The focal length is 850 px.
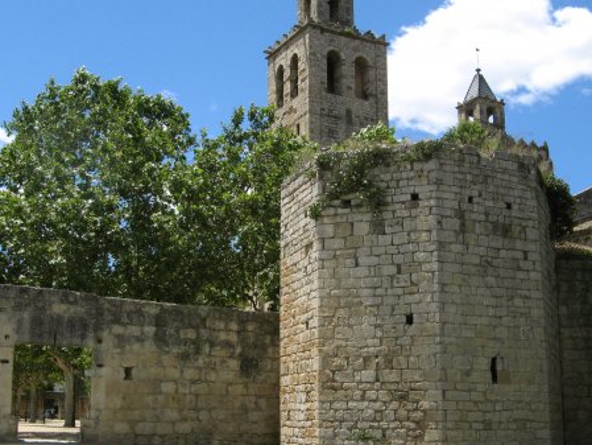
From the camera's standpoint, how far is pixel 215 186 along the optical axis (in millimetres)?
24700

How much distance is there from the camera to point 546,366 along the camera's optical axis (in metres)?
13.9

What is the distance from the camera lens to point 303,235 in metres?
14.7

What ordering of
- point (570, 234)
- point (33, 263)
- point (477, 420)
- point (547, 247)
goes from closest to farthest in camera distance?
point (477, 420)
point (547, 247)
point (570, 234)
point (33, 263)

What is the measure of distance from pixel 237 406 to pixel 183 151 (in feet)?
40.6

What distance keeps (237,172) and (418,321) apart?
1268 centimetres

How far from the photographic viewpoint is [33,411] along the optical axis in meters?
50.3

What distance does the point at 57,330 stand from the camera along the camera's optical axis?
46.8ft

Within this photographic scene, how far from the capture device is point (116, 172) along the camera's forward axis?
80.3 feet

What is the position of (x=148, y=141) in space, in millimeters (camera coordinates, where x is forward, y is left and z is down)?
(25544, 4418, -2412)

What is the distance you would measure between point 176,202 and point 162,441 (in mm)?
10424

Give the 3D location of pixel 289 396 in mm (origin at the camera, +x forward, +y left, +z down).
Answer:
(14891, 113, 3050)

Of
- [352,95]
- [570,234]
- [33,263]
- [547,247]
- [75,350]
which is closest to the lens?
[547,247]

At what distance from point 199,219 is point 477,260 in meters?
11.5

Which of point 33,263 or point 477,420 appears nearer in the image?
point 477,420

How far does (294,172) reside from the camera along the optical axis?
15.5 metres

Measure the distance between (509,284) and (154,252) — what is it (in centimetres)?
1210

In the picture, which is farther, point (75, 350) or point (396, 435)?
point (75, 350)

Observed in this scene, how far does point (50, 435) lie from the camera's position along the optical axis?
1843 cm

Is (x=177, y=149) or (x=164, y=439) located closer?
(x=164, y=439)

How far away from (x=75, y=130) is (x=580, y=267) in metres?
16.4

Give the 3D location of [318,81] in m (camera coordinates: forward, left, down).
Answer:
(49.51, -1.32, -8.28)

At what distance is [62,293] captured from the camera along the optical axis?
14447 millimetres
